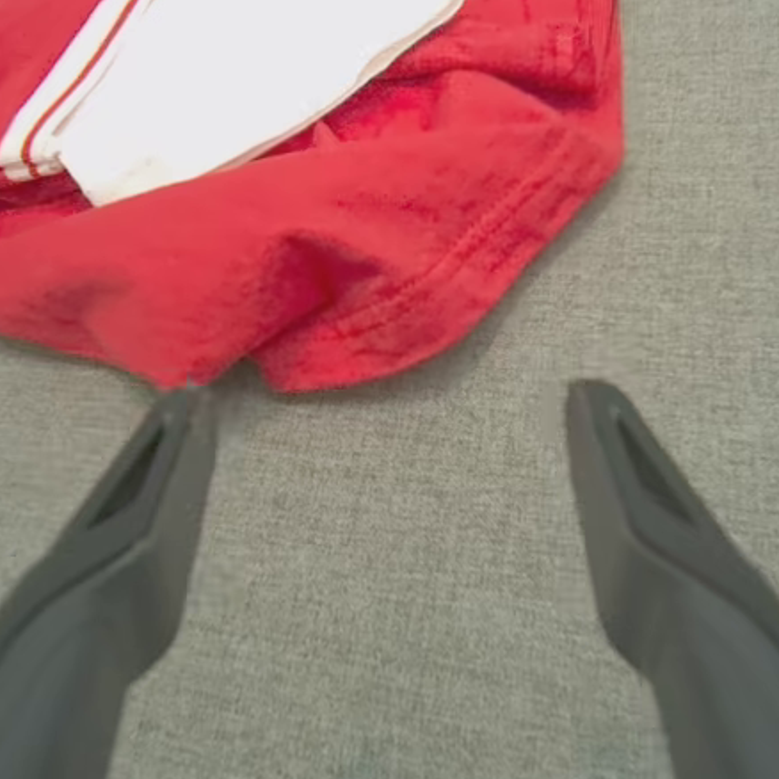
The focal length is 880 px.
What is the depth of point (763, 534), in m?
0.18
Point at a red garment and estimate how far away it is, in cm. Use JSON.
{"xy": [322, 260], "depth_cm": 20.3}
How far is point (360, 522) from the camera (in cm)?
19.9
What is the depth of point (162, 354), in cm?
20.6
